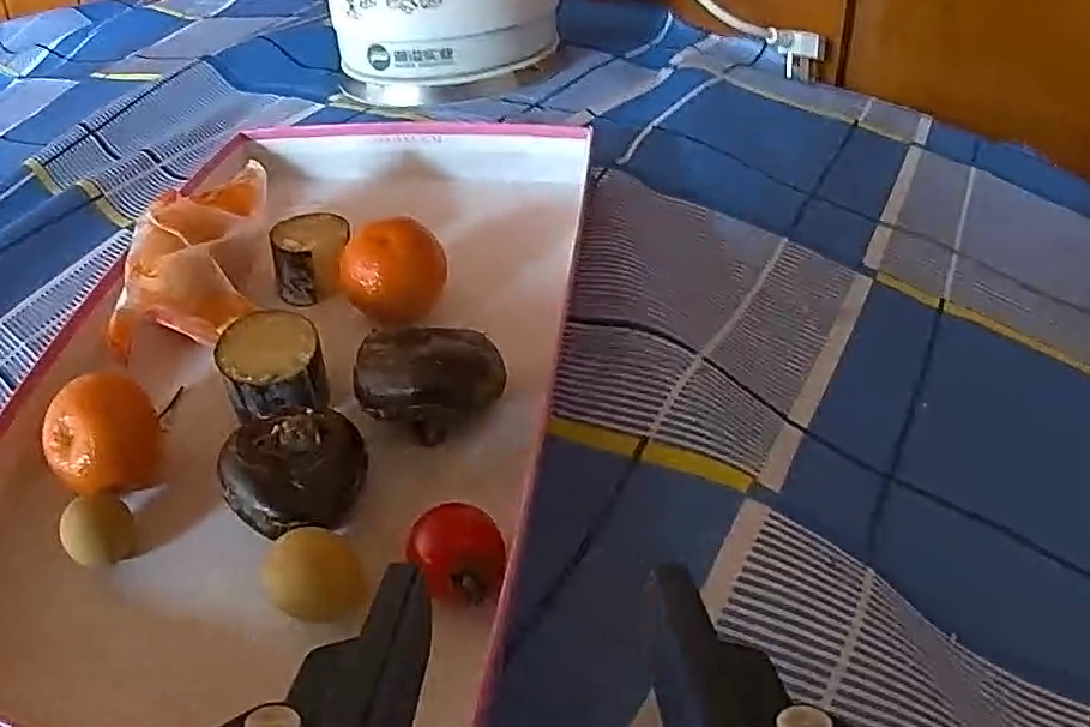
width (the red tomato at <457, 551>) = 0.026 meters
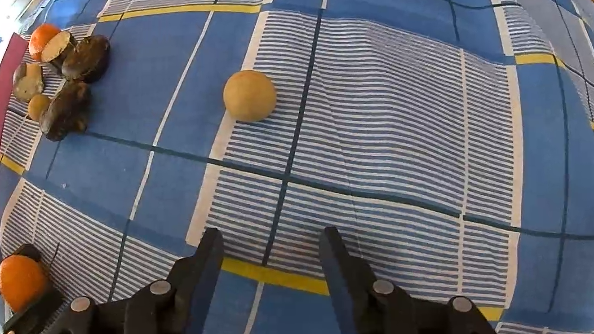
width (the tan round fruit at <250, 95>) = 0.027 meters
